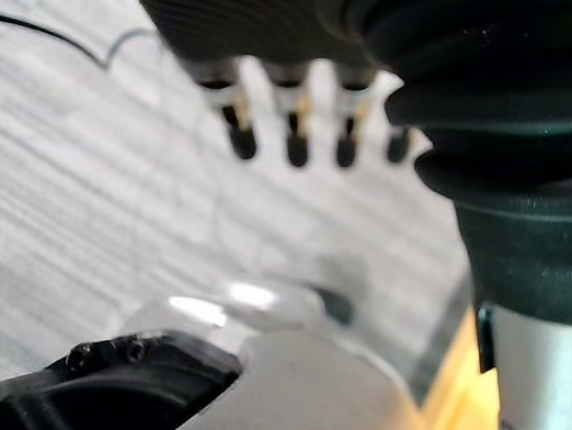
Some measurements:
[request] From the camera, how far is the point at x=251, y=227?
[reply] Approx. 589 millimetres
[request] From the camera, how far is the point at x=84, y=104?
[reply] Approx. 593 millimetres
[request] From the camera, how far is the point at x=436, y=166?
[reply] Approx. 69 millimetres
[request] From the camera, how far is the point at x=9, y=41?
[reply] Approx. 598 millimetres
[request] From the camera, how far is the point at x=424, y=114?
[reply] Approx. 63 millimetres
